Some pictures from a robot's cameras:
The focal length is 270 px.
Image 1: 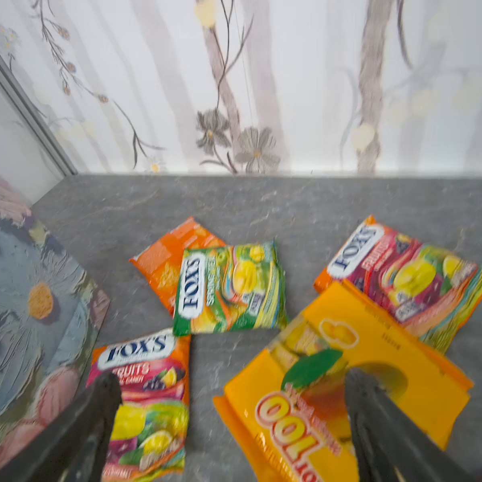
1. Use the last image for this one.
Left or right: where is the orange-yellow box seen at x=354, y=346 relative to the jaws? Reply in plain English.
Horizontally, the orange-yellow box seen at x=354, y=346 is offset from the gripper to the right.
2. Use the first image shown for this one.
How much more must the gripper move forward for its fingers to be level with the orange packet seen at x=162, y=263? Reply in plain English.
The along-axis distance from the fingertips to the orange packet seen at x=162, y=263 works out to 29.7 centimeters.
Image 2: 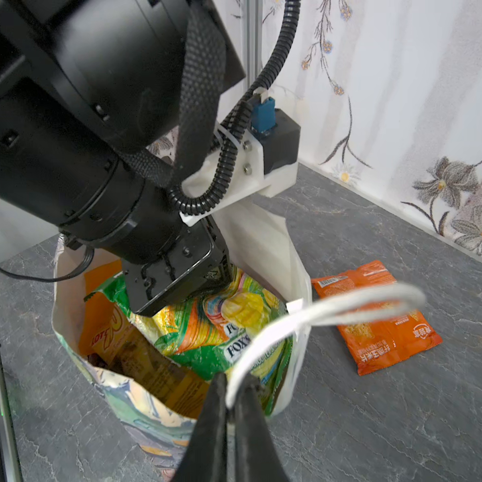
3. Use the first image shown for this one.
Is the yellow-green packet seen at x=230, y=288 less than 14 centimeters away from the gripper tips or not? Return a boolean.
False
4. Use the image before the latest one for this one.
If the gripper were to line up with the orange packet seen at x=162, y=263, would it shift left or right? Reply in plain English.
With the gripper as reference, the orange packet seen at x=162, y=263 sits to the left.
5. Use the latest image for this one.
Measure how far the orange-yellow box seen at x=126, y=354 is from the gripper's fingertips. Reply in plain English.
Measured at the fingertips, my distance to the orange-yellow box seen at x=126, y=354 is 13.4 centimeters.
